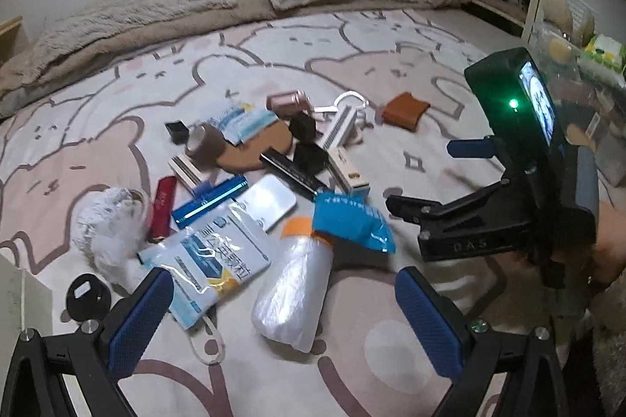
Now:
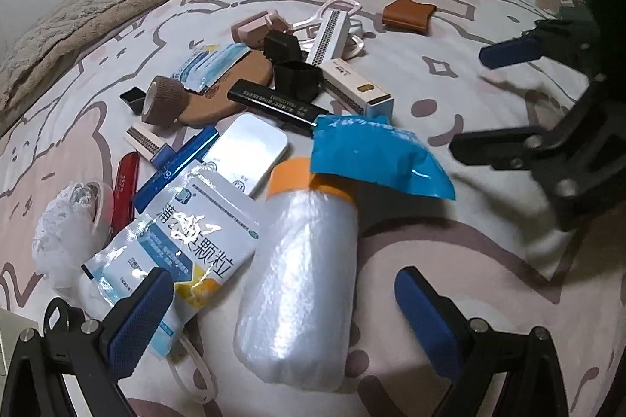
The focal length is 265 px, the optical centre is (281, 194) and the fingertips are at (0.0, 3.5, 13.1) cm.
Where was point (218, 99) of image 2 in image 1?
[249, 155]
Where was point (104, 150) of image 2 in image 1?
[142, 164]
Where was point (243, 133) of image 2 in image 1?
[267, 189]
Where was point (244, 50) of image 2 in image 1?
[273, 118]
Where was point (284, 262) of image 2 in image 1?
[291, 272]
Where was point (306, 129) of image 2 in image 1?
[309, 194]
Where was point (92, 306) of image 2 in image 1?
[136, 284]
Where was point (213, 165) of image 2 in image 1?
[243, 206]
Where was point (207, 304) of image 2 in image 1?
[226, 296]
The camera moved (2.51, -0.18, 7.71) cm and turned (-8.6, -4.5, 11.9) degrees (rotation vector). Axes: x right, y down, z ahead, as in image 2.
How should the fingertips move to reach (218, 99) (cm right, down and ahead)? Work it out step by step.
Match in image 1: (249, 155)
Lens distortion: too large to triangulate
Depth by eye ≈ 19.5 cm
Right of the camera ≈ -5.0 cm
Down from the camera ≈ -7.4 cm
From the fingertips = (right, down, depth) - fingertips = (-5.0, -7.4, 19.5) - (0.0, 3.5, 13.1) = (-5.0, -10.9, 6.4) cm
Between the fingers? no
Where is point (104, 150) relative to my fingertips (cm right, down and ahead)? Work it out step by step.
Match in image 1: (142, 164)
Lens distortion: too large to triangulate
Depth by eye ≈ 23.2 cm
Right of the camera ≈ -18.8 cm
Down from the camera ≈ -4.6 cm
From the fingertips = (right, down, depth) - fingertips = (-18.8, -4.6, 23.2) - (0.0, 3.5, 13.1) = (-18.8, -8.1, 10.1) cm
Between the fingers? no
